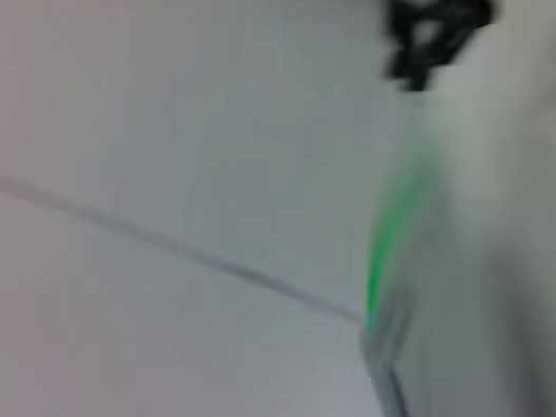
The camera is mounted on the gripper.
The scene depth at the spot at column 224, row 86 is 630 millimeters.
The scene depth at the spot at column 262, row 230 is 549 millimeters.
The scene depth at the spot at column 42, row 88 is 545 millimeters.
The scene depth at the spot at column 286, row 144 is 620 millimeters.
